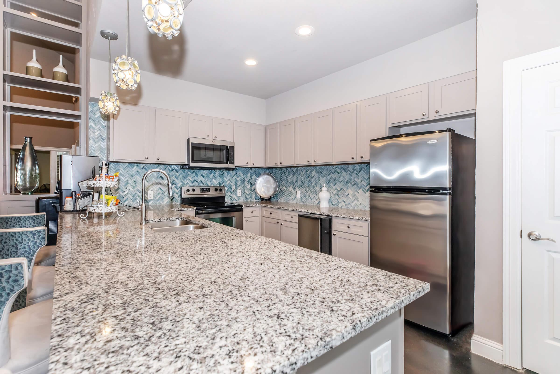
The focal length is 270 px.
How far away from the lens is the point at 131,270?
3.28 feet

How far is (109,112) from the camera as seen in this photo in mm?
2680

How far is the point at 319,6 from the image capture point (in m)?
2.12

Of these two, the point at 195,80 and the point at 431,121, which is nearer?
the point at 431,121

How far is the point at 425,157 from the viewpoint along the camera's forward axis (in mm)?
2156

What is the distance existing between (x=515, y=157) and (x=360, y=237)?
1447 mm

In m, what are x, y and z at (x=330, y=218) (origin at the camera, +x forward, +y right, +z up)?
(3.12, 0.58, -0.37)

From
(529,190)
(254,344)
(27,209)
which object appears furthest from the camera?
(27,209)

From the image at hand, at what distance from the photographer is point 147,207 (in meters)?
3.47

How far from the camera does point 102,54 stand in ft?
9.64

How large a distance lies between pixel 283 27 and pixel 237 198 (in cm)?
276

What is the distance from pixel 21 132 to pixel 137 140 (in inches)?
87.0

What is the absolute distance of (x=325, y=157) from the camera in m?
3.48

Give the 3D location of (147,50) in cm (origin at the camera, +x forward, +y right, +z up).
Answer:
(286, -140, 144)

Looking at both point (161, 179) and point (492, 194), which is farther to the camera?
point (161, 179)

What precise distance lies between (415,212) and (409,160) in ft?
1.41

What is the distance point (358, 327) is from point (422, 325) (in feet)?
6.69

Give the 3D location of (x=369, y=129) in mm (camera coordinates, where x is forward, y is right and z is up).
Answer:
(2979, 983, 633)

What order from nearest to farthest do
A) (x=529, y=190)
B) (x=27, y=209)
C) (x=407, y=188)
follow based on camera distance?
(x=529, y=190) < (x=407, y=188) < (x=27, y=209)

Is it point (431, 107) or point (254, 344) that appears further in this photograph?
point (431, 107)

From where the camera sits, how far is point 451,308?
2.09 m

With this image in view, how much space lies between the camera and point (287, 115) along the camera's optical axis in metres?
4.15

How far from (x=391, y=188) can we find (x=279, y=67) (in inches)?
77.6
